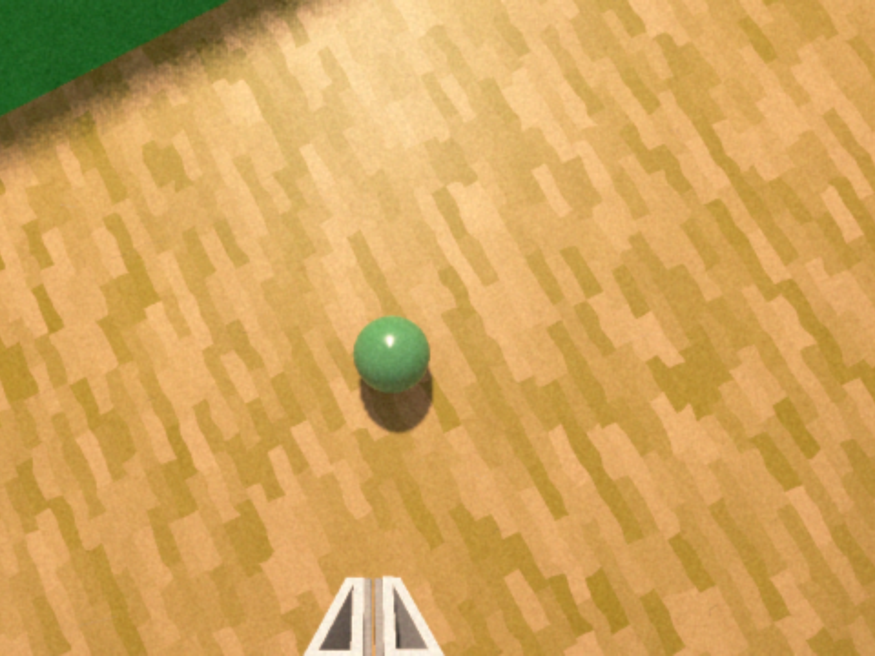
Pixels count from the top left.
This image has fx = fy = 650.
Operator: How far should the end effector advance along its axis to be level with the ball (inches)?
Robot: 7.4 in
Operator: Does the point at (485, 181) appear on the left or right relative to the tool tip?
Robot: right
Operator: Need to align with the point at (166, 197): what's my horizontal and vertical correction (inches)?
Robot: 4.7 in left, 0.7 in up
